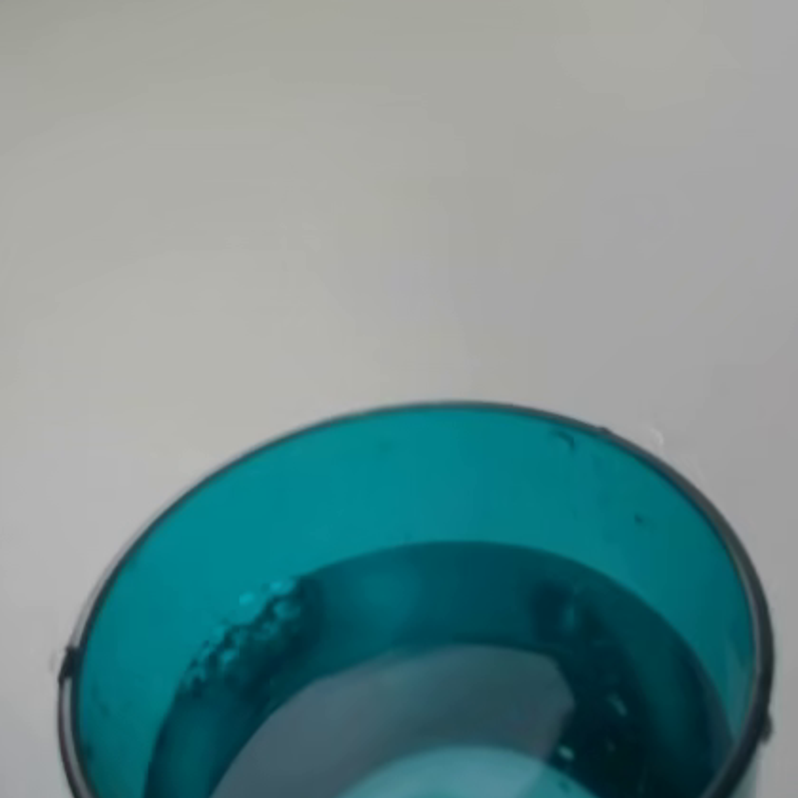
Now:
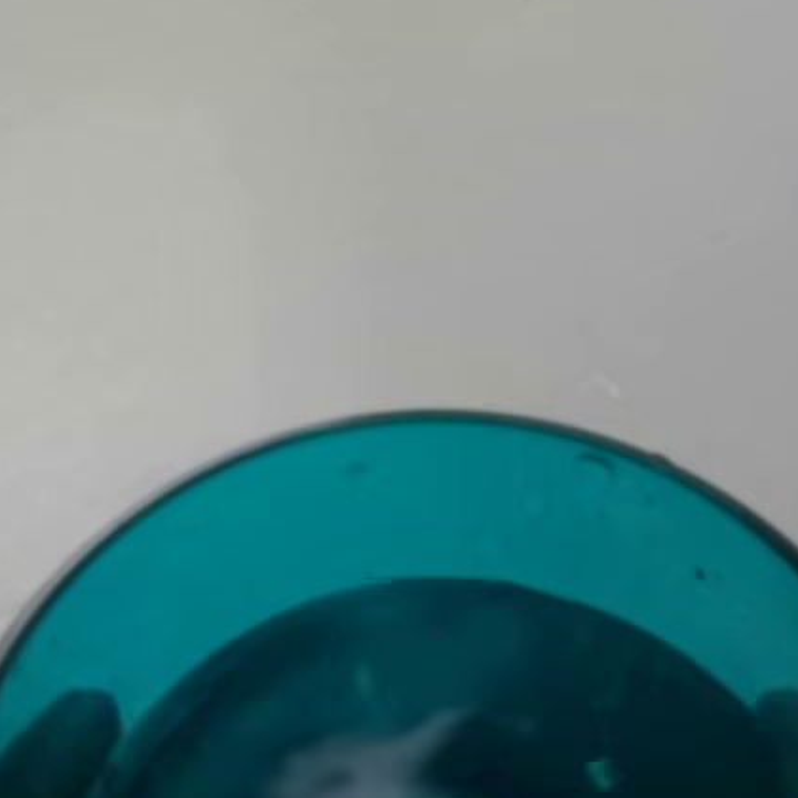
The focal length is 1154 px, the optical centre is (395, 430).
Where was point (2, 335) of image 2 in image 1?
[146, 403]
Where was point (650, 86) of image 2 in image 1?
[715, 179]
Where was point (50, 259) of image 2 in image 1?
[187, 341]
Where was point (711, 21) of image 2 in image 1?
[774, 120]
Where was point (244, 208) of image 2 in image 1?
[350, 294]
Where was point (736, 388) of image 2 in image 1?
[777, 435]
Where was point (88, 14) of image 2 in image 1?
[225, 139]
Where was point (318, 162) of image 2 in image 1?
[415, 254]
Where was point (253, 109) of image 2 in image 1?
[362, 212]
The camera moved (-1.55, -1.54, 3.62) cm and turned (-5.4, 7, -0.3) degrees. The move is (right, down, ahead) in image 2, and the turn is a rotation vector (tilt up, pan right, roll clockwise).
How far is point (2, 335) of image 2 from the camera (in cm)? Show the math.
Match in image 1: (146, 403)
Lens distortion: small
Corrected for the turn = (146, 403) rotated by (5.4, -7, 0.3) degrees = (-8, 289)
Shift in y = 289 - 335 = -46 px
Pixels from centre = 289 - 430 = -141 px
Depth = (focal length × move down - pixels from centre × move ahead) / shift = (1154 × (-1.54) - (-141) × 3.62) / (-46) = (-1777.16 - (-510.42)) / (-46) = -1266.74 / (-46) = 27.5 cm
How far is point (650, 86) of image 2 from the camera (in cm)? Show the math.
Match in image 1: (715, 179)
Lens distortion: small
Corrected for the turn = (715, 179) rotated by (5.4, -7, 0.3) degrees = (575, 72)
Shift in x = 575 - 650 = -75 px
Pixels from centre = 575 - 395 = 180 px
Depth = (focal length × move right - pixels from centre × move ahead) / shift = (1154 × (-1.55) - 180 × 3.62) / (-75) = (-1788.7 - 651.6) / (-75) = -2440.3 / (-75) = 32.5 cm
